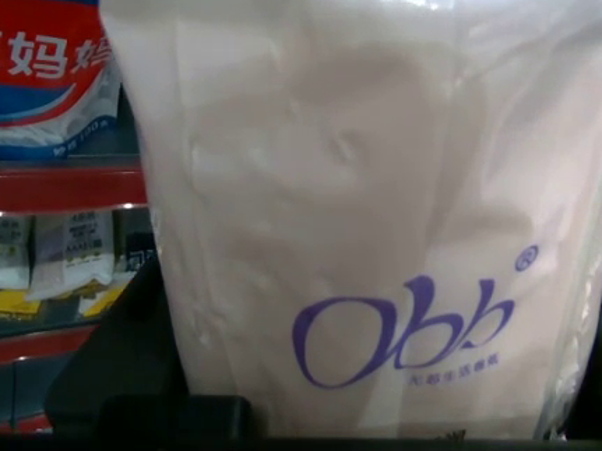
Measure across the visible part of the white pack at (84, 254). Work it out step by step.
Physical size ≈ 11.7 cm
Edge pixels: (35, 258), (114, 252)
Size in pixels = √((114 - 35)² + (258 - 252)²) = 79 px
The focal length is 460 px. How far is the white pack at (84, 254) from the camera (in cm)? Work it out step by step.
Distance = focal length · physical size / size in pixels = 460 · 11.7 / 79 = 68.1 cm
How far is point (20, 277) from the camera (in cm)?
64.9
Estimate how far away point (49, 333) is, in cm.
66.7
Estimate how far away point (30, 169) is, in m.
0.347
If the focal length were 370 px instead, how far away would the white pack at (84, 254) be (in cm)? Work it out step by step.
Distance = focal length · physical size / size in pixels = 370 · 11.7 / 79 = 54.8 cm
